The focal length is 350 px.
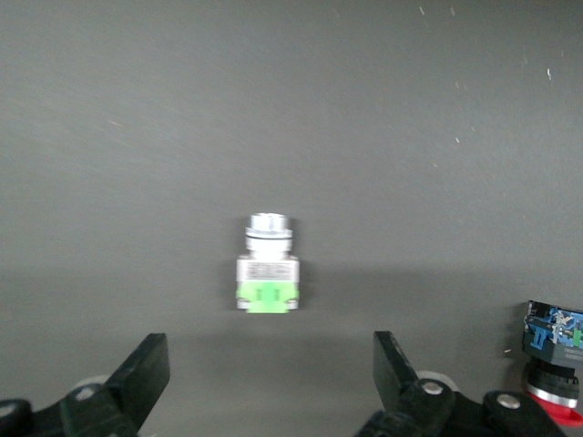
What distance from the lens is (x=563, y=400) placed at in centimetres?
24.3

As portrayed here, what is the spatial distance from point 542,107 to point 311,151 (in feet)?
0.592

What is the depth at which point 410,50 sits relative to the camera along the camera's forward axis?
10.16 inches

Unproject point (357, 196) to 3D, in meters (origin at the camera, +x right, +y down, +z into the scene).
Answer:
(0.047, -0.019, 0.260)

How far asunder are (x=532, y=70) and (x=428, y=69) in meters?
0.081

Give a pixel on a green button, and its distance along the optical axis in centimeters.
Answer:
(268,274), 23.0 centimeters

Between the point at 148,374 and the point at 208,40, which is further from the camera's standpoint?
the point at 208,40

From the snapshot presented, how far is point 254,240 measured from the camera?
9.27 inches

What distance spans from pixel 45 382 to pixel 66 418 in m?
0.206

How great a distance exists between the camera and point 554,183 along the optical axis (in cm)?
27.0

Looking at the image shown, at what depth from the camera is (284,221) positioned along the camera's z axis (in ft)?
0.780

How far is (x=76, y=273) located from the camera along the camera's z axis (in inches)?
9.80

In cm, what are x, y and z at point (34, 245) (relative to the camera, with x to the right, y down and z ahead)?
(-18.3, 1.6, 24.6)

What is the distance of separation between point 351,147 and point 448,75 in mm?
92

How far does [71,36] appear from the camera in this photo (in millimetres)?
241

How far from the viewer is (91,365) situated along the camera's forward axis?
0.253 metres

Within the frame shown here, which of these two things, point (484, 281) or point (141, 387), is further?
point (484, 281)

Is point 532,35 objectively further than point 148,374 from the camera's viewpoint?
Yes
